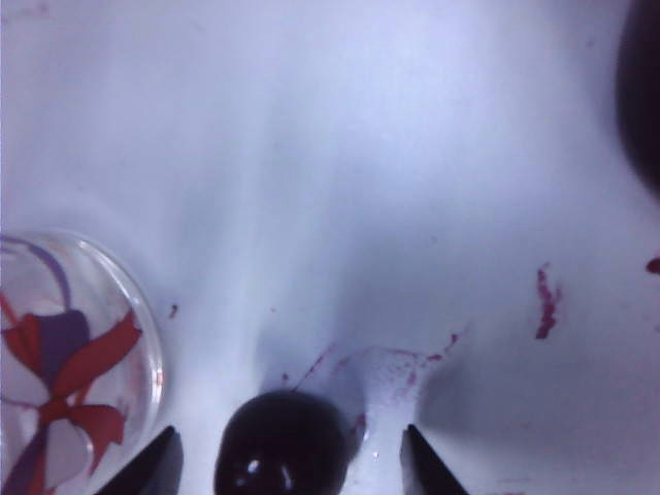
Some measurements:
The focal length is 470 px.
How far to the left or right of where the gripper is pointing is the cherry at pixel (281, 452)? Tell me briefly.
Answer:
It comes to 0.1 inches to the left.
